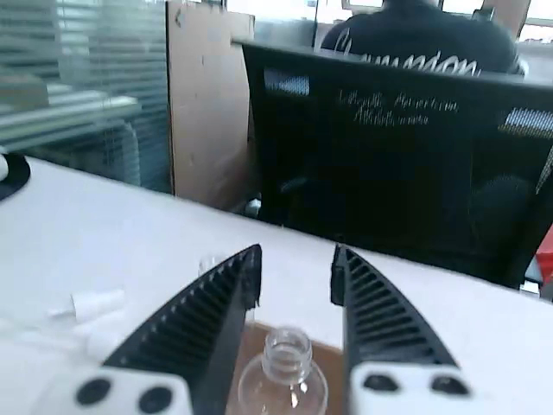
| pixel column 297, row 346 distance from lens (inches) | 7.5 |
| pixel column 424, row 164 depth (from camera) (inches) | 24.9 |
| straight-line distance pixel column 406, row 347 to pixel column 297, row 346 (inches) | 4.3 |
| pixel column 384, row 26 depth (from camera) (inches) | 29.2 |
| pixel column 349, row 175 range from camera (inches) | 27.1 |
